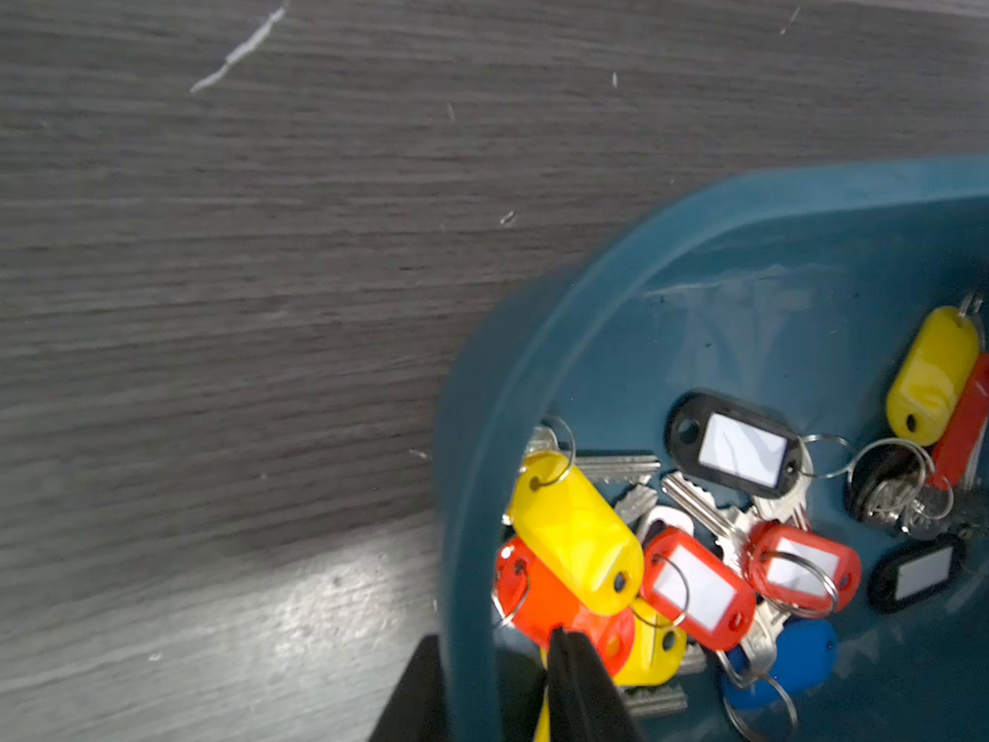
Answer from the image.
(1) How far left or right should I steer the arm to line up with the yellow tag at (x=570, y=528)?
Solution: Right: 1.8 cm
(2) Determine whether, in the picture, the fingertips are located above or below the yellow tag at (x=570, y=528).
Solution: Below
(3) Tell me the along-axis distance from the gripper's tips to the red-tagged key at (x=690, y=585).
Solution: Approximately 3.3 cm
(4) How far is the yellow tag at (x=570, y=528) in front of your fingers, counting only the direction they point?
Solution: Approximately 2.3 cm
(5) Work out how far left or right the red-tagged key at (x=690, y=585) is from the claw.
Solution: Right: 5.2 cm
